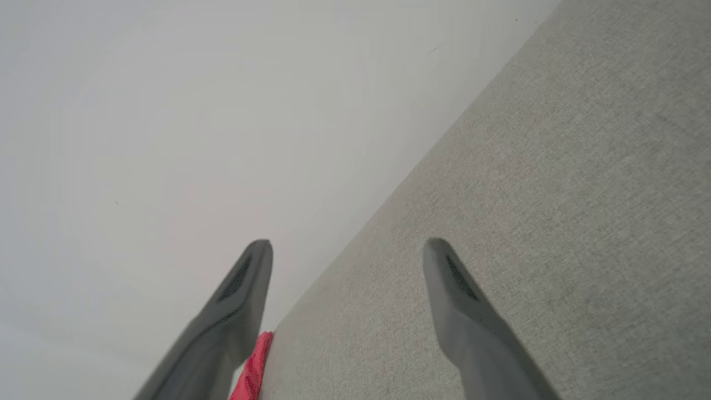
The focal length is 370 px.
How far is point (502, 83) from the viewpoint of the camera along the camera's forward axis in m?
0.343

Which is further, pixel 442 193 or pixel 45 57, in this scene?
pixel 45 57

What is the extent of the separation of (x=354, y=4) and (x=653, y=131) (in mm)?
376

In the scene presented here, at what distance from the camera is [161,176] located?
60.6 cm

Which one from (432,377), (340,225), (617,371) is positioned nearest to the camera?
(617,371)

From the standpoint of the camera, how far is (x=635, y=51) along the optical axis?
0.734 ft

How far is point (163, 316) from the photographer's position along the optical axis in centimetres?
80.6

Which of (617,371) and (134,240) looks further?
(134,240)

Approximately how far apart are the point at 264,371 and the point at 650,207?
0.560 meters

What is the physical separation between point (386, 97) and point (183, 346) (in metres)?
0.499

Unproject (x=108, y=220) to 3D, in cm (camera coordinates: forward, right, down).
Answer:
(65.7, -45.5, 3.8)

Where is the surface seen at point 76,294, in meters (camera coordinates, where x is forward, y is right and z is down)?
(0.770, -0.604, 0.205)

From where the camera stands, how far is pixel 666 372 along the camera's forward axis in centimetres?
15.5

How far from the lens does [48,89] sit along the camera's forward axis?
52.1 centimetres

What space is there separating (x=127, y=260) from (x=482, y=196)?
0.701 meters

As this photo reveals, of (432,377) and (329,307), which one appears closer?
(432,377)

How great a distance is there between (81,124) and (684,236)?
0.706m

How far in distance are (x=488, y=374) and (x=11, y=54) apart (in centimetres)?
71.6

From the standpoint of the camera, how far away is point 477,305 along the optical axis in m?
0.084

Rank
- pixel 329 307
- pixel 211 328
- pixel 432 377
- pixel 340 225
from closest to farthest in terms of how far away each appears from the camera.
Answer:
pixel 211 328 < pixel 432 377 < pixel 329 307 < pixel 340 225

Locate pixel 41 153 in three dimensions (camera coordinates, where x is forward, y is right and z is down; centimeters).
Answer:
(57.9, -52.3, -7.7)

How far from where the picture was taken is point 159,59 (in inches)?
19.65

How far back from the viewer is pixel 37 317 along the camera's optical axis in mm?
814
